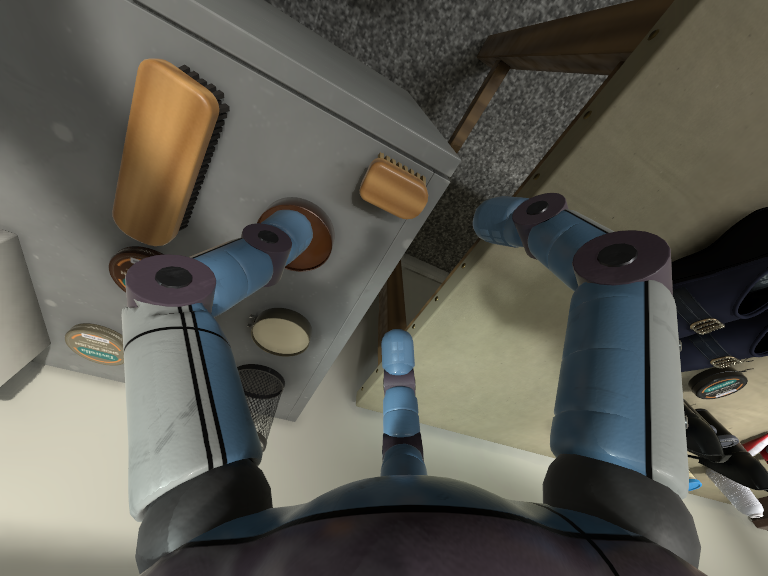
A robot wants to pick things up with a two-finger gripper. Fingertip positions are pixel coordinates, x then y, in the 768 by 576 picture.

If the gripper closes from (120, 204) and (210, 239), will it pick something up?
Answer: No

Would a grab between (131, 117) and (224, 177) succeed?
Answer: Yes

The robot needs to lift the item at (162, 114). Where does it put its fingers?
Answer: [[123, 136], [224, 187]]

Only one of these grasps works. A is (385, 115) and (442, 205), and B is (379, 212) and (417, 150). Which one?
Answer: B

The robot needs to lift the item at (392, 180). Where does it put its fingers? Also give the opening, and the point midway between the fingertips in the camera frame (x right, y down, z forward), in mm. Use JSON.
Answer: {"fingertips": [[349, 154], [431, 209]], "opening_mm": 88, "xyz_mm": [8, -92, 254]}

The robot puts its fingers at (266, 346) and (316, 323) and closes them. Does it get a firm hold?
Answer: Yes

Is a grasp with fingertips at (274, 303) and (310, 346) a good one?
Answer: Yes

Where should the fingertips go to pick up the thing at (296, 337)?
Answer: [[246, 317], [314, 338]]

